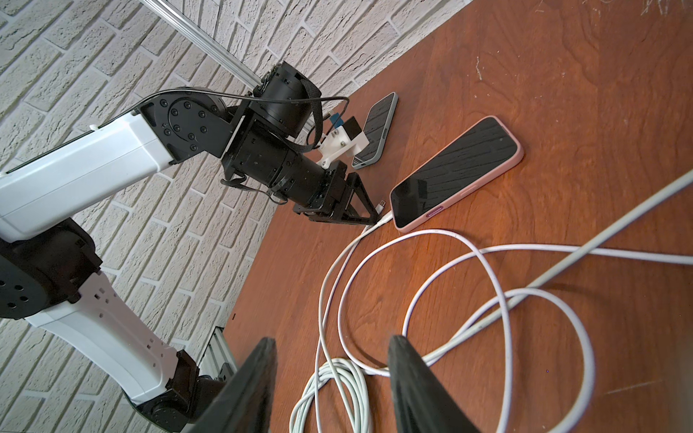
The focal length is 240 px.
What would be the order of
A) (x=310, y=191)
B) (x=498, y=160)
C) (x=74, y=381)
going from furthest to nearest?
(x=74, y=381)
(x=310, y=191)
(x=498, y=160)

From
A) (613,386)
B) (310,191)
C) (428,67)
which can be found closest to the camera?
(613,386)

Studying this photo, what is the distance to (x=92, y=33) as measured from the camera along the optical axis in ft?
2.00

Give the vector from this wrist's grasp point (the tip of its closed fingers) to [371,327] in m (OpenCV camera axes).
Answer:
(0.043, 0.077, 0.193)

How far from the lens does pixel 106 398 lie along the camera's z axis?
600 mm

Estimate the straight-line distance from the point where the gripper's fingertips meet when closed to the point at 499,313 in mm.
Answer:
162

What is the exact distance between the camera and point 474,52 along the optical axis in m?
0.37

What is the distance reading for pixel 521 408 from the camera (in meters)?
0.16

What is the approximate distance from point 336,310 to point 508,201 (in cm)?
24.7

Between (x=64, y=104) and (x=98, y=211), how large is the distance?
0.25m

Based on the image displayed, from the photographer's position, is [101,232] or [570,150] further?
[101,232]

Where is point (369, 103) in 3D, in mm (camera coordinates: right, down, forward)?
(85, -248, 590)

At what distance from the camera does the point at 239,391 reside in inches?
2.76

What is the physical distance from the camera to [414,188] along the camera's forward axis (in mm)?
324

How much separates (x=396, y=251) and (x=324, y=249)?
16.9cm

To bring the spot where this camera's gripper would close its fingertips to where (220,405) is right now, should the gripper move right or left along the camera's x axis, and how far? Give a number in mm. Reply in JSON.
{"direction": "left", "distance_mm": 32}

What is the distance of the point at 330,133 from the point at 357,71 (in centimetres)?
42.0

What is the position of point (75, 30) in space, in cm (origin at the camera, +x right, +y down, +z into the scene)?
(-63.5, -41.6, 59.2)

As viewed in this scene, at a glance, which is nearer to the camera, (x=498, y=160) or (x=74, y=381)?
(x=498, y=160)

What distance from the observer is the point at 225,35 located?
0.74 meters

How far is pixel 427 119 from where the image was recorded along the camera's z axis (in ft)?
1.25

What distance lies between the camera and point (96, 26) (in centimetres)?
61.4

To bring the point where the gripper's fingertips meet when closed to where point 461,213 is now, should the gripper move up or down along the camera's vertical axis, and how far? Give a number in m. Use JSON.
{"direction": "up", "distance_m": 0.050}

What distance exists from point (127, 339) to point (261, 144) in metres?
0.32

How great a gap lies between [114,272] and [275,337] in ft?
1.59

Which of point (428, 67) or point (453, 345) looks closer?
point (453, 345)

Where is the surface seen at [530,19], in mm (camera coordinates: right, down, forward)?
(249, -228, 307)
